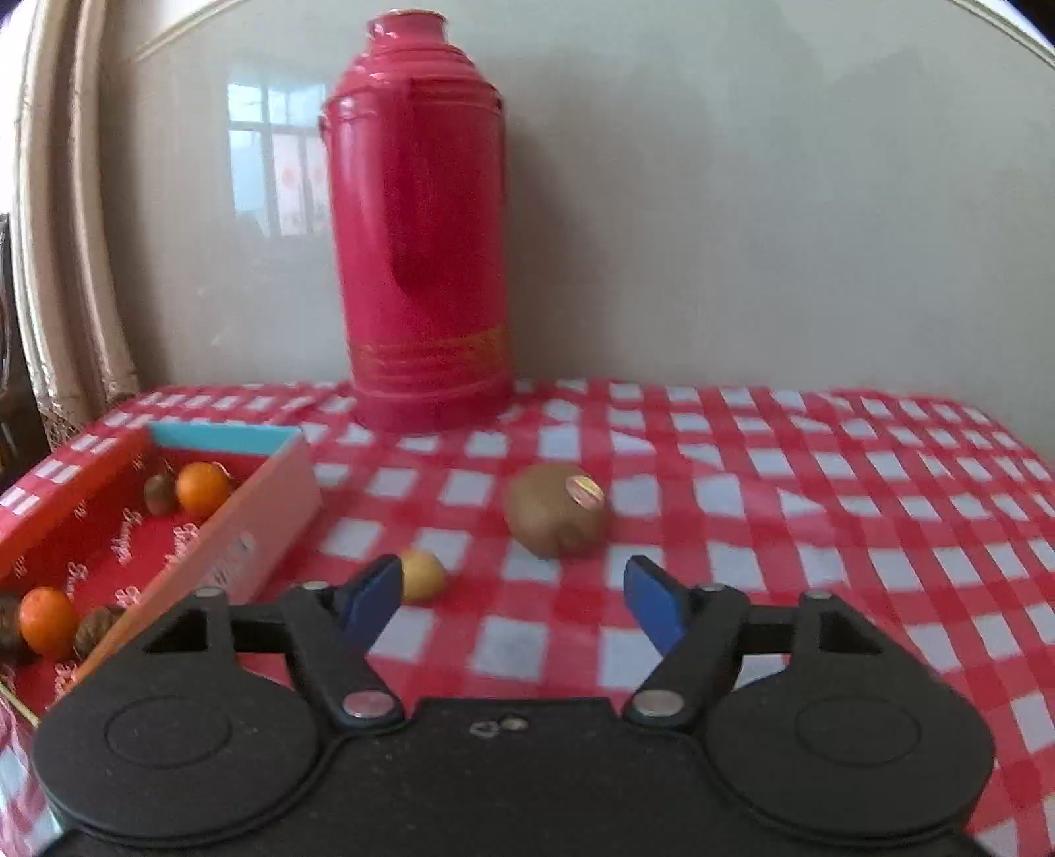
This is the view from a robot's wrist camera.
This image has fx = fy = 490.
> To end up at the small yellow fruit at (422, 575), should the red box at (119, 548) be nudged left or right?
right
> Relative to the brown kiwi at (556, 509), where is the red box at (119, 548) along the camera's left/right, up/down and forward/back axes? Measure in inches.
12 inches left, then 2 inches down, then 0 inches forward
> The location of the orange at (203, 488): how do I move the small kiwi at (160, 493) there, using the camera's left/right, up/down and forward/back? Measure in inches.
2 inches right, then 0 inches up, then 0 inches back
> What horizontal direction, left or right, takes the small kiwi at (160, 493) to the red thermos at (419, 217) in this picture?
right
